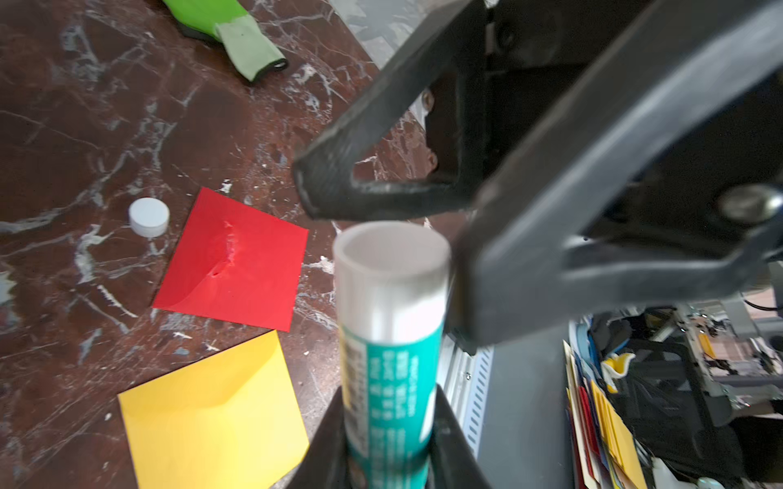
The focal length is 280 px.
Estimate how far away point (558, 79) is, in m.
0.08
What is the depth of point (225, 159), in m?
0.29
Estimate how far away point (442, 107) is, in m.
0.10
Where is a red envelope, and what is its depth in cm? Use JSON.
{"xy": [237, 262], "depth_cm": 25.9}
